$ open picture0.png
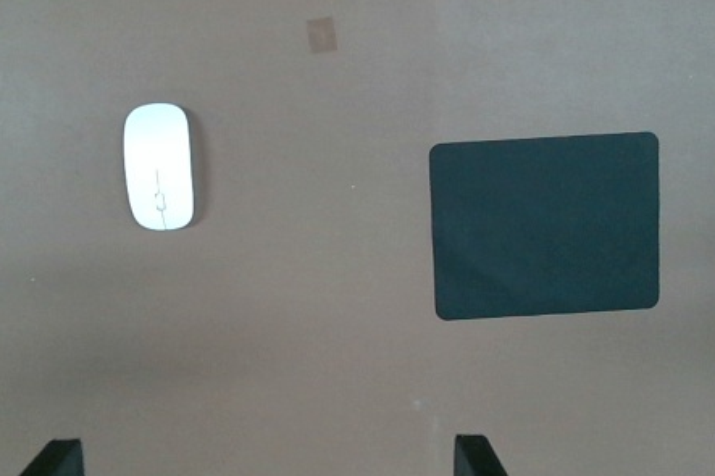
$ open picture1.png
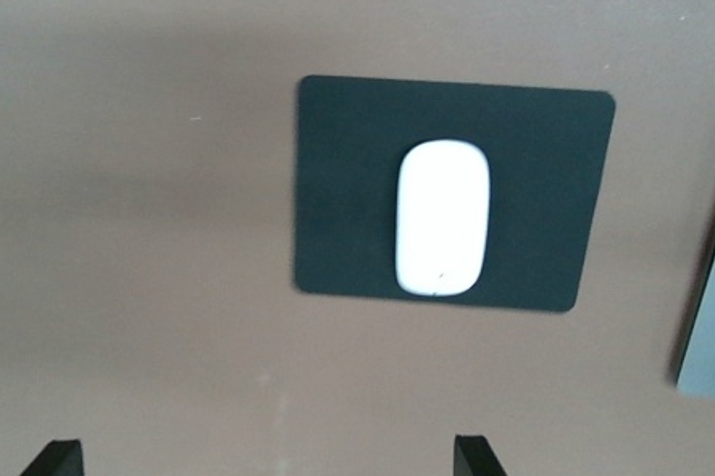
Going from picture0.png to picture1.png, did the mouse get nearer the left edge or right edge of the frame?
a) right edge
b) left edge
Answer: a)
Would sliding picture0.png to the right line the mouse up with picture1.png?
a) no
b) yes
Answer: b)
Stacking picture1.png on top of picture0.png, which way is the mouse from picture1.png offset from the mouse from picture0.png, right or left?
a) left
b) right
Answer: b)
